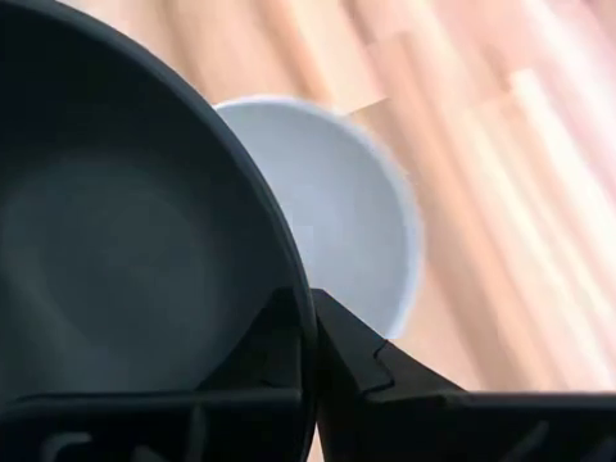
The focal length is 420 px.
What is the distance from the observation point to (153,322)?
131 millimetres

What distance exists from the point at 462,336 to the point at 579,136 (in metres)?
0.182

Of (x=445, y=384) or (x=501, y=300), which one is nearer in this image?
(x=445, y=384)

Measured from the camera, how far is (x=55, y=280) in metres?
0.130

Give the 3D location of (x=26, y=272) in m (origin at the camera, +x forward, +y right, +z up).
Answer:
(0.129, -0.093, -0.014)

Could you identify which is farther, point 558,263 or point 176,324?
point 558,263

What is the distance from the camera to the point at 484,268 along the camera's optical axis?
0.321 m

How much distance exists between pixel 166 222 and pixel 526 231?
288mm

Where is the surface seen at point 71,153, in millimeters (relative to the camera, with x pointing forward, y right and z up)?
(120, -72, 24)

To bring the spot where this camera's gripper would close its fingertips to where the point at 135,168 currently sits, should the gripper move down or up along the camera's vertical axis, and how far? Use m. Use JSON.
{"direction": "up", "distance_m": 0.038}

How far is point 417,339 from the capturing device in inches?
12.23

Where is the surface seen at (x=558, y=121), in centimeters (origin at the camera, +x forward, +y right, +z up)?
(34.4, 19.6, 8.6)

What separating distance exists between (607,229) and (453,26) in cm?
20.0

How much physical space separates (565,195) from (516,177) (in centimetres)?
3.8

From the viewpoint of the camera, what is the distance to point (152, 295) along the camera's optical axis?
130 mm

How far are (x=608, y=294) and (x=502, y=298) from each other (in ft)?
0.247

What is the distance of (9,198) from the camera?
124 millimetres

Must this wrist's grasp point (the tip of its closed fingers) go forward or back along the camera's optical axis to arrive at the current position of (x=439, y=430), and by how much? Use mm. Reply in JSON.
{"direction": "back", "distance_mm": 67}

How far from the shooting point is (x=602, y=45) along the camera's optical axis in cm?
35.7

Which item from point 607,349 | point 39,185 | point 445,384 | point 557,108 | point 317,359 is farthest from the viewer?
point 557,108

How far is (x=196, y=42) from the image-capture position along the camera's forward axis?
35.5cm

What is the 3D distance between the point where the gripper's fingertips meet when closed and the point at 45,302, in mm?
91

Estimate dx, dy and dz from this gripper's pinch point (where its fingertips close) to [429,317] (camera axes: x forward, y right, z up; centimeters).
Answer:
(20.4, 8.8, -4.4)

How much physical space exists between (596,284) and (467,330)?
0.327 ft

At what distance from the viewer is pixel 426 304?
0.316m

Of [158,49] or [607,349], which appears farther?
[158,49]

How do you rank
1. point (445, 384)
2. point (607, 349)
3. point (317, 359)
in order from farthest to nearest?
point (607, 349) > point (317, 359) > point (445, 384)
